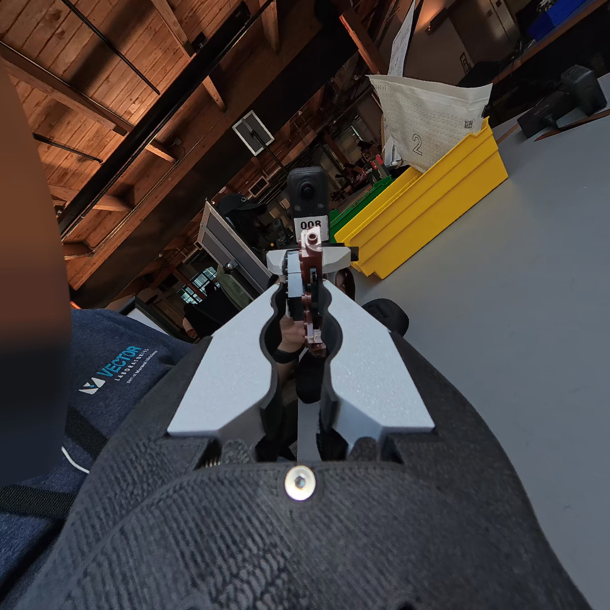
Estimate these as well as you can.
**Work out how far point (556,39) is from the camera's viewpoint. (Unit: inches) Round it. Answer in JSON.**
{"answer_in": 58}

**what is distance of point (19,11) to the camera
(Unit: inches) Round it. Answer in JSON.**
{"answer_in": 76}

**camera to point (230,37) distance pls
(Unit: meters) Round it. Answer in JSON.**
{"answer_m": 3.03}

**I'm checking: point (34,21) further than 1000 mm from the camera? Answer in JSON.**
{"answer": true}

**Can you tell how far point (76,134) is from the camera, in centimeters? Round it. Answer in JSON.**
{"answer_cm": 310}

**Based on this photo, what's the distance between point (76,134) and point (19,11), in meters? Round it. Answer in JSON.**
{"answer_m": 1.32}

